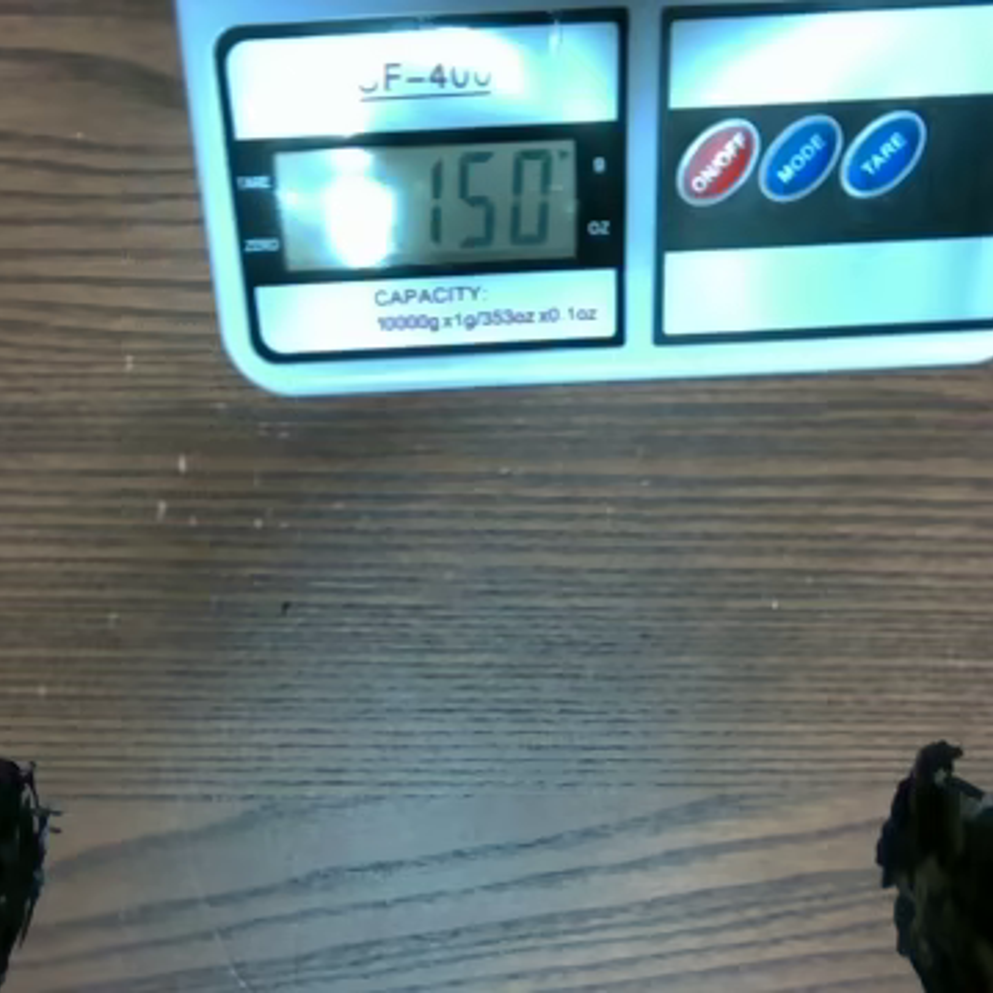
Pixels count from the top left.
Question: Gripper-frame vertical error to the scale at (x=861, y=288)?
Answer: It's 35 millimeters up in the gripper's frame.

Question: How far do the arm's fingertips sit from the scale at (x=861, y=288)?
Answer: I estimate 122 millimeters.

